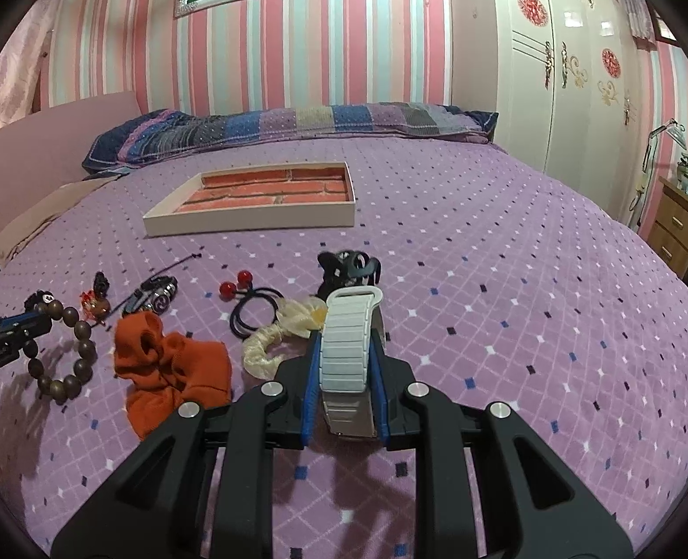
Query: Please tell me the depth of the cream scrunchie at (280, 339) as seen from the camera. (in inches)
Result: Roughly 7.6 in from the viewpoint.
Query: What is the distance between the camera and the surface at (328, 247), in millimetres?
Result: About 319 mm.
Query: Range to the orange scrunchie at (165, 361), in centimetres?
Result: Estimated at 14.3 cm.
